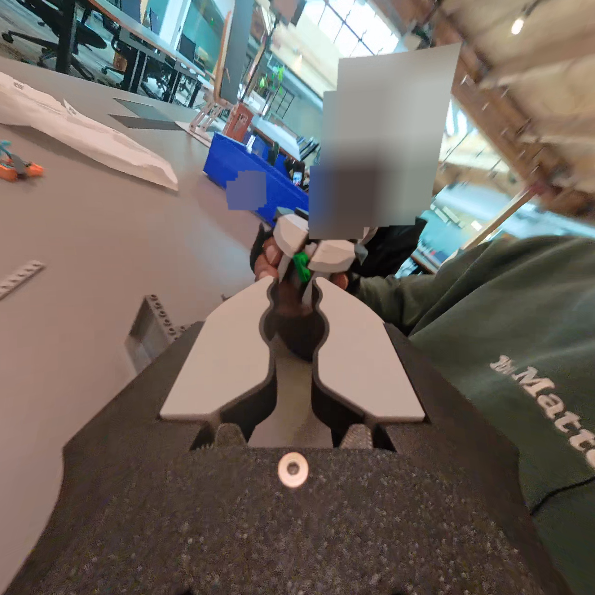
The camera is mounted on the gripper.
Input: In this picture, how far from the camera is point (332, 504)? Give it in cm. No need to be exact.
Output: 4
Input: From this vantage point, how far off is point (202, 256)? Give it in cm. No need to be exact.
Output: 37
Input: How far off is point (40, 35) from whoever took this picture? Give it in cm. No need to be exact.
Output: 287
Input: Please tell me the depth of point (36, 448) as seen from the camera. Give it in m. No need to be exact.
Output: 0.14
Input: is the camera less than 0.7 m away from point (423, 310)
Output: yep
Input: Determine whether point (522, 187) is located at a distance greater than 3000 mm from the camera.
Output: yep
